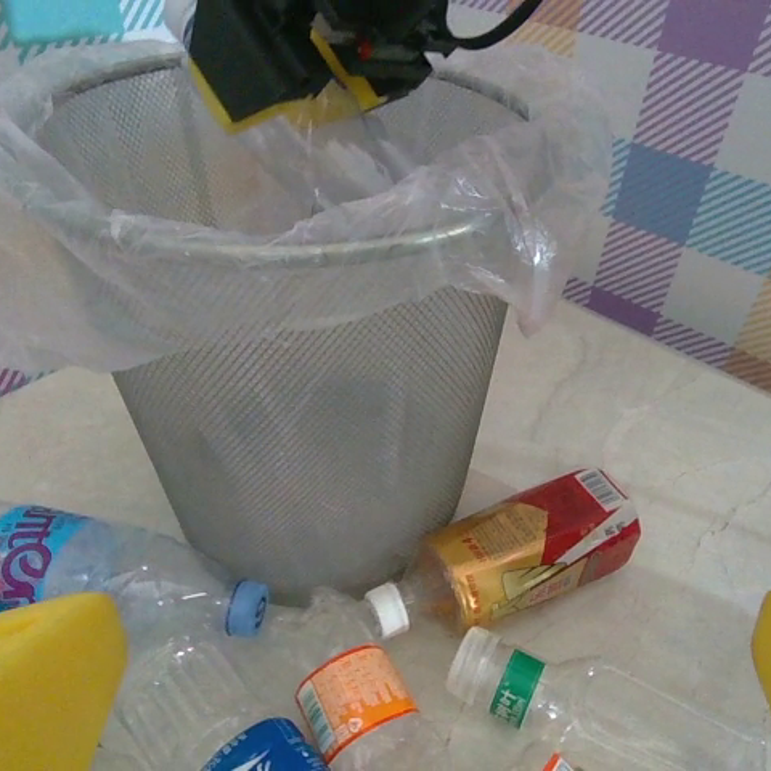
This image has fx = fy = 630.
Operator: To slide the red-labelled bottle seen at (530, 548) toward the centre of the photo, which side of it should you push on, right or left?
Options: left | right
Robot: right
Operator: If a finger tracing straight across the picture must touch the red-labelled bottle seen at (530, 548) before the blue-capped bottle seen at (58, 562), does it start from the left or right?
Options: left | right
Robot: right
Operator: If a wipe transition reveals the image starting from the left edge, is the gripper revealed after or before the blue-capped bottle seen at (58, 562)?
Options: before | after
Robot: after
